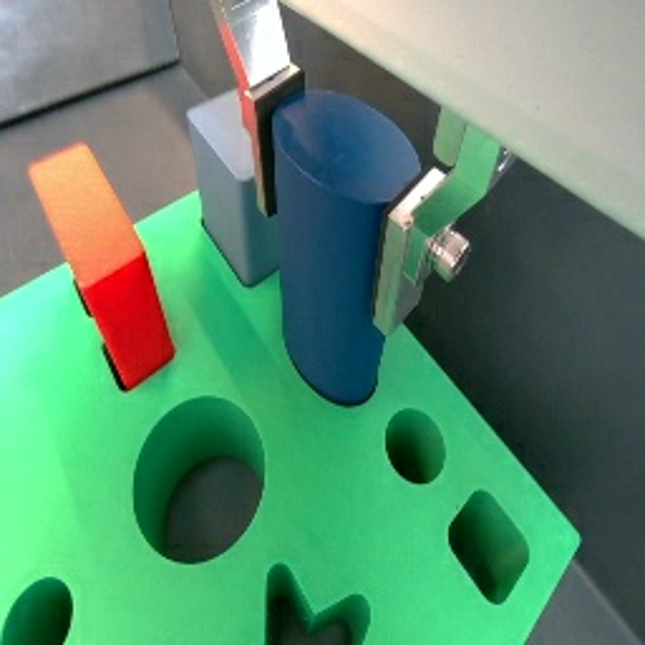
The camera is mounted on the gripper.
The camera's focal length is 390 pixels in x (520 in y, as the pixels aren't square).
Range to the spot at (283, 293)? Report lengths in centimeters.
Depth: 18.0 centimeters.
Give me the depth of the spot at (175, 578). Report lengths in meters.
0.142 meters from the camera.
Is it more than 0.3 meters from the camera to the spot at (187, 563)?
no
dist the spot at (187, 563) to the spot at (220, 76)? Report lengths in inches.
roughly 11.4 inches
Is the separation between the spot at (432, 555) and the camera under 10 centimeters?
no
